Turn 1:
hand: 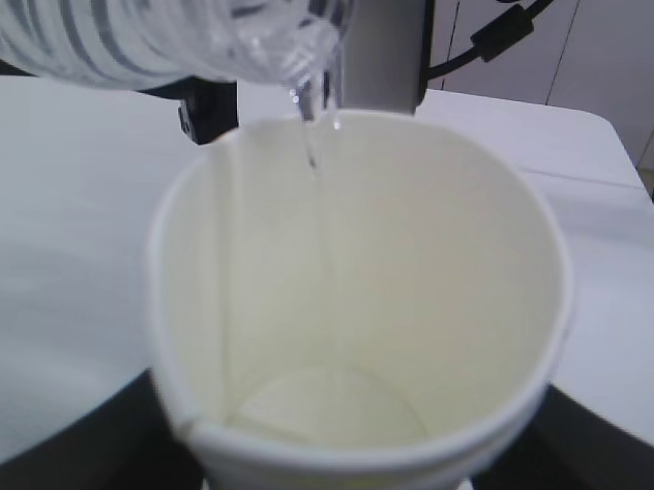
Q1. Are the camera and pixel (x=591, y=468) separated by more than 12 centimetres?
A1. no

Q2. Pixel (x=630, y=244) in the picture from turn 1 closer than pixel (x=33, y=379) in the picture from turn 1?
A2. no

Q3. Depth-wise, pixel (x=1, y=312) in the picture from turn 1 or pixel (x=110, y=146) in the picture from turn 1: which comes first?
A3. pixel (x=1, y=312) in the picture from turn 1

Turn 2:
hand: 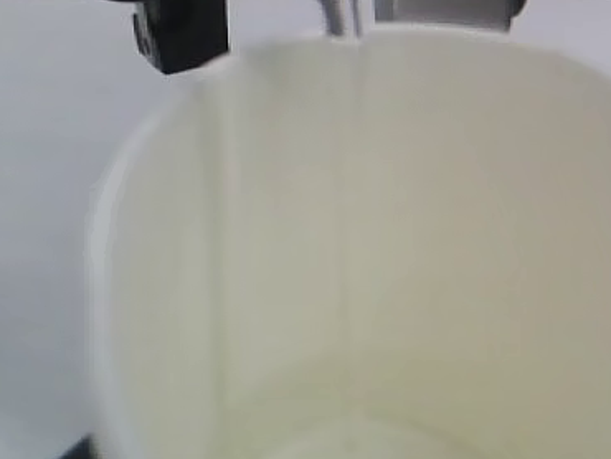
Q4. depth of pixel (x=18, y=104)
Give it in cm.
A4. about 36.3 centimetres

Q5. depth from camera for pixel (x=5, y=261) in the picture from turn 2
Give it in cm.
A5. about 27.7 centimetres

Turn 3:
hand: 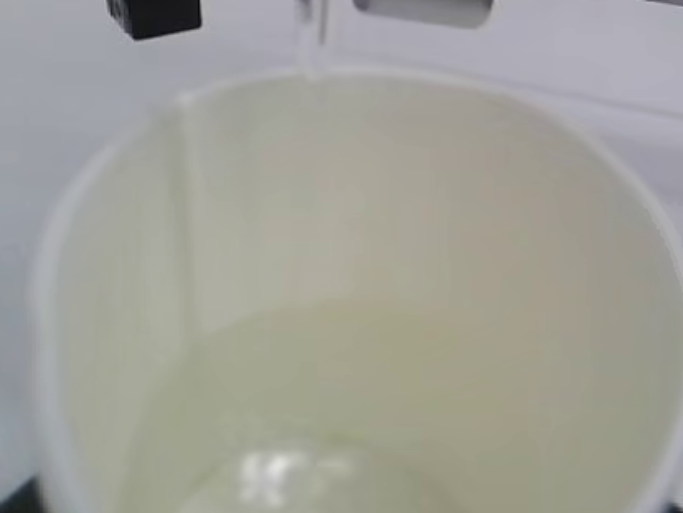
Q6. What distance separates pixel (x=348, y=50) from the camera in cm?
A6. about 40.5 centimetres

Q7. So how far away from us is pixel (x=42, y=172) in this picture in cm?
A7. about 30.3 centimetres

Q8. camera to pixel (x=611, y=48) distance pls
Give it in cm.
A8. about 42.8 centimetres

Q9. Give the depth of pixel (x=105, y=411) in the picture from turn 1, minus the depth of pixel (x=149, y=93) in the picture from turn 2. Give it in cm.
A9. -28.9 centimetres

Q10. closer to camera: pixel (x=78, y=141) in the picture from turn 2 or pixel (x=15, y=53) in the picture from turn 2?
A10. pixel (x=78, y=141) in the picture from turn 2

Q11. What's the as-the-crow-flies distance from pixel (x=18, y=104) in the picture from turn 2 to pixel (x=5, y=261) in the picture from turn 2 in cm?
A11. about 11.0 centimetres

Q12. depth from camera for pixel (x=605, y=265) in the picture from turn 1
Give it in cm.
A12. about 28.9 centimetres

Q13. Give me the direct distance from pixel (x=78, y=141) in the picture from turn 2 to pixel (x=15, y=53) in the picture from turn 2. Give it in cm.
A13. about 9.2 centimetres

